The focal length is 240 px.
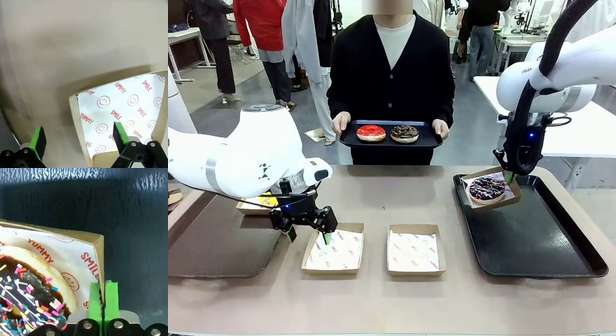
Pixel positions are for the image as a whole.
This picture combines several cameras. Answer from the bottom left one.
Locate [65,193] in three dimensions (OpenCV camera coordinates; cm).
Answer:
(-1.7, -5.4, 21.7)

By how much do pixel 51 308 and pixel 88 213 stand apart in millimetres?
105

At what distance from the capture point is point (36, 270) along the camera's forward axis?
0.144 m

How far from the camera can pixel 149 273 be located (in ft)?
0.813

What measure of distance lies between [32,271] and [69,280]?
0.078 ft

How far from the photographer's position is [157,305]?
0.879 ft

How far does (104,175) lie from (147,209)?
0.168 ft

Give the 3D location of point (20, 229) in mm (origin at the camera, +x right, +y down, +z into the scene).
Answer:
(-39, -13, 142)

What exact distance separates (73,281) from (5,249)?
0.047 metres

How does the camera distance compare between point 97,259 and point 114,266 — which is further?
point 114,266

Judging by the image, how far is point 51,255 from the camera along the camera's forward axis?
0.145 m

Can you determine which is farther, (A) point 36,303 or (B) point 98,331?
(A) point 36,303

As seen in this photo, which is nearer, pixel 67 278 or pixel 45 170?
pixel 67 278

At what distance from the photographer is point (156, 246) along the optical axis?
0.232 m

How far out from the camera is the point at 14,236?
0.145 meters

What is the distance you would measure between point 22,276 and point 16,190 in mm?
108

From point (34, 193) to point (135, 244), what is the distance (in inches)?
4.33

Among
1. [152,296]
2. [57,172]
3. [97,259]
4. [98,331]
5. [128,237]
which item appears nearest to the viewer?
[98,331]

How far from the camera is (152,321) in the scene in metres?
0.282

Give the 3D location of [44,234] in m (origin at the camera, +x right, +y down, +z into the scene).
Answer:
(-0.023, -0.010, 0.140)

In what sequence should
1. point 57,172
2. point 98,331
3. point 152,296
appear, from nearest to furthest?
1. point 98,331
2. point 57,172
3. point 152,296

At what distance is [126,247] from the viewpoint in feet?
0.774

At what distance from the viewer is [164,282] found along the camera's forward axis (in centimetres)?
25.1
